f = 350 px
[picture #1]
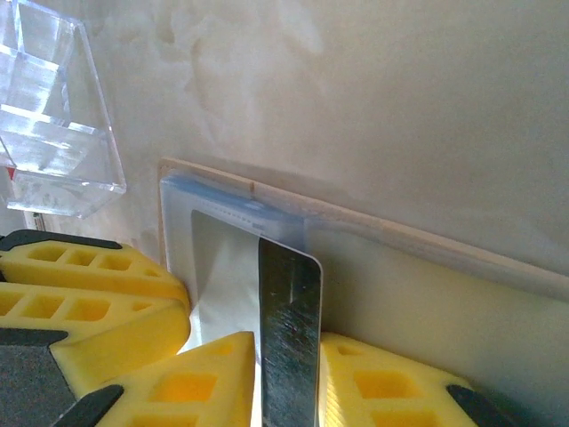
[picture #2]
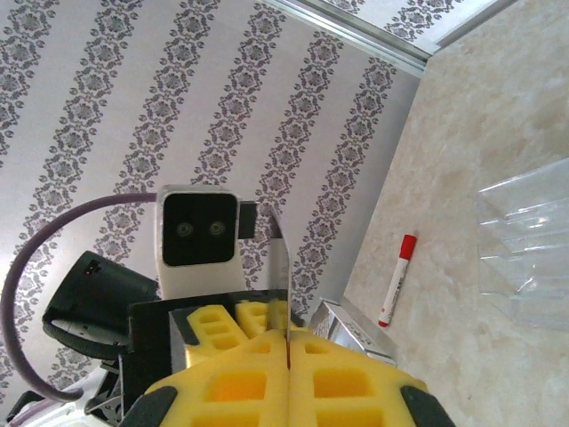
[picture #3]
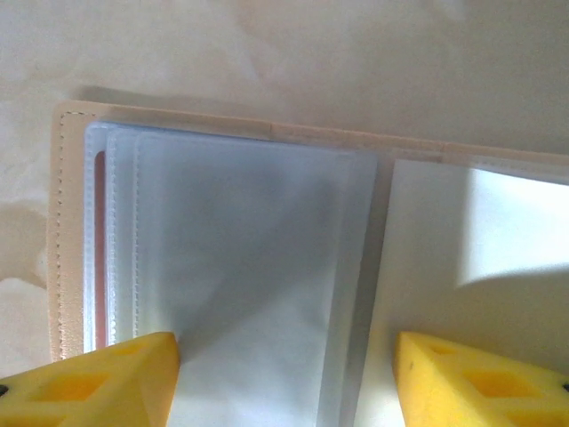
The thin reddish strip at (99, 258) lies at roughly 95 mm from the camera.
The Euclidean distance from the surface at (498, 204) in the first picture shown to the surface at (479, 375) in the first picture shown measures 35 mm.
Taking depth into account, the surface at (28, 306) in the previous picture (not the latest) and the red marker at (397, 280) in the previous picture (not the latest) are 676 mm apart.
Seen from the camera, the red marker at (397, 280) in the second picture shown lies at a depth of 528 mm.
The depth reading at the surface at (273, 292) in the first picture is 94 mm.
